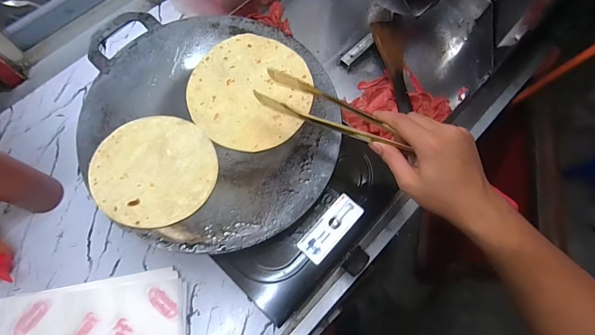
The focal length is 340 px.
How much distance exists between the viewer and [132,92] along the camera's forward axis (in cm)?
47.5

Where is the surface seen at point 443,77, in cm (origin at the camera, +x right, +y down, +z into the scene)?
(27.4, -16.9, 63.7)

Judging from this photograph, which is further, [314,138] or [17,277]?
[17,277]

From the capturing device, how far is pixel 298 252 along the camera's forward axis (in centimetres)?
45.3

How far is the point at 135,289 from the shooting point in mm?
507

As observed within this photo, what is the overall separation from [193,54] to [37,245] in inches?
15.20

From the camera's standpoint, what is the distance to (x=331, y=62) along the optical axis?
0.612 meters

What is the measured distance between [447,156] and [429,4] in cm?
32.6

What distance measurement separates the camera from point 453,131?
1.094 feet

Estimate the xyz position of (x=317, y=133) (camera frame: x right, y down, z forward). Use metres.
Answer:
(0.028, -0.046, 0.463)

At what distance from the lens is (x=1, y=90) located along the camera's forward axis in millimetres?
646

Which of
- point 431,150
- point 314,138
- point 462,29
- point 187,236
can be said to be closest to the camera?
point 431,150

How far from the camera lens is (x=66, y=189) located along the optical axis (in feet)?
1.904

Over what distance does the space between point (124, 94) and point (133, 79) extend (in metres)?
0.025

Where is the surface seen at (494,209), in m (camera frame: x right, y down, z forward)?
(0.196, 0.042, 0.337)

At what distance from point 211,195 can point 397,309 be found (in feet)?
4.622

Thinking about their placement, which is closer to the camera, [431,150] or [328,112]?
[431,150]

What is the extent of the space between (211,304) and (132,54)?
1.246 feet

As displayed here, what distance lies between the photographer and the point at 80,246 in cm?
54.0

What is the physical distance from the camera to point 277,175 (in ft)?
1.465

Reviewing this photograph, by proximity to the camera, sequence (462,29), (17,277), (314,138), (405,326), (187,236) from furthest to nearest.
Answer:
1. (405,326)
2. (462,29)
3. (17,277)
4. (314,138)
5. (187,236)

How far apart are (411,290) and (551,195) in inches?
43.68
